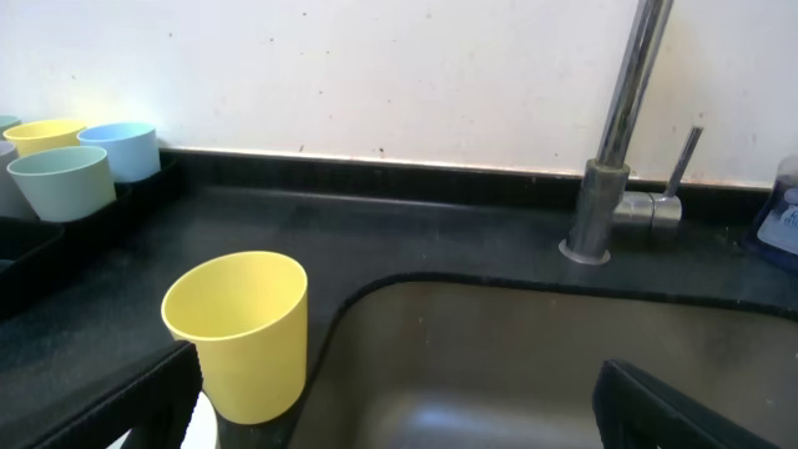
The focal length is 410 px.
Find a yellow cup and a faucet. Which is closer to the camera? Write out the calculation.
Yellow cup: at (233, 307), depth ≈ 26.2 cm
Faucet: at (611, 206), depth ≈ 36.9 cm
Depths: 26.2 < 36.9
Answer: yellow cup
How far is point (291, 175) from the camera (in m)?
0.513
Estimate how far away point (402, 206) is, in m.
0.502
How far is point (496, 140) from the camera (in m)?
0.471
